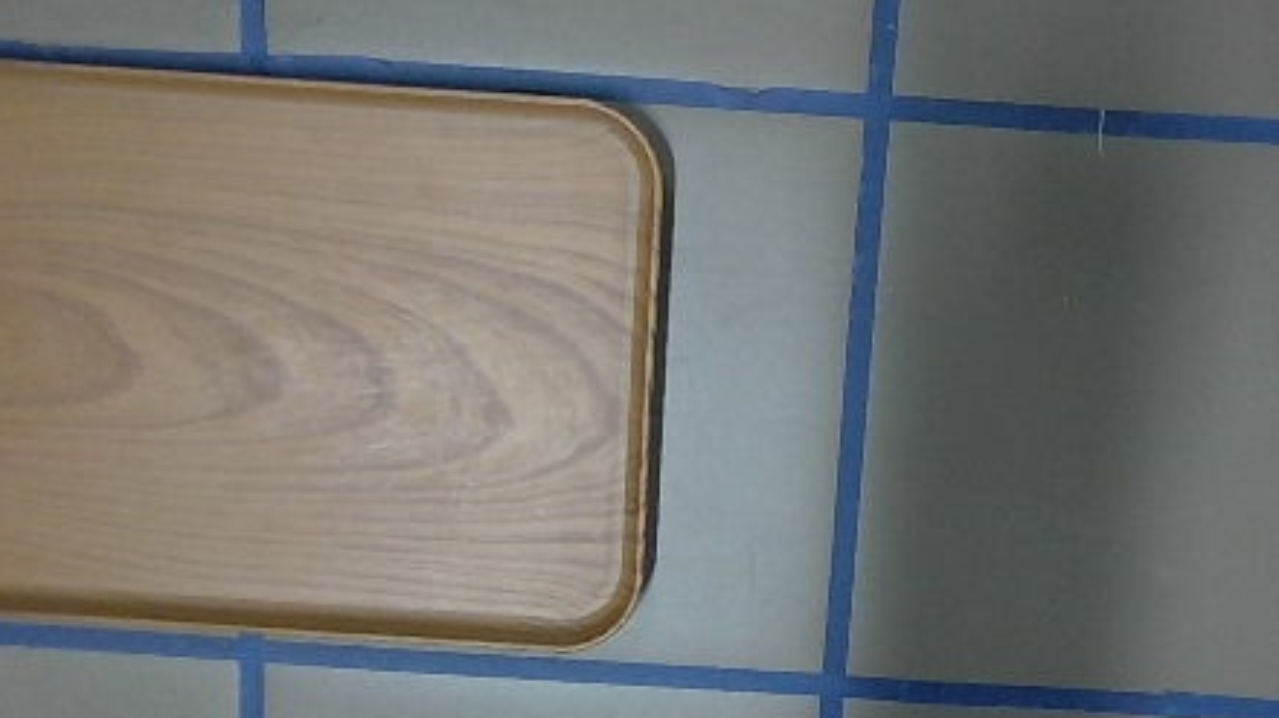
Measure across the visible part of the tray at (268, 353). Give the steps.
True size ≈ 22.4 cm
Edge pixels: (244, 630), (281, 82)
Size in pixels = √((281 − 244)² + (630 − 82)²) = 549 px
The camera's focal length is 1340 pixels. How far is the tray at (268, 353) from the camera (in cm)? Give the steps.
Depth = focal length × true size ÷ size in pixels = 1340 × 22.4 ÷ 549 = 54.7 cm
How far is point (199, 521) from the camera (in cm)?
54.6
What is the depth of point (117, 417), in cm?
53.8
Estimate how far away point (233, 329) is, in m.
0.533
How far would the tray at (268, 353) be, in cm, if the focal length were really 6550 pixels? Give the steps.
Depth = focal length × true size ÷ size in pixels = 6550 × 22.4 ÷ 549 = 267.2 cm
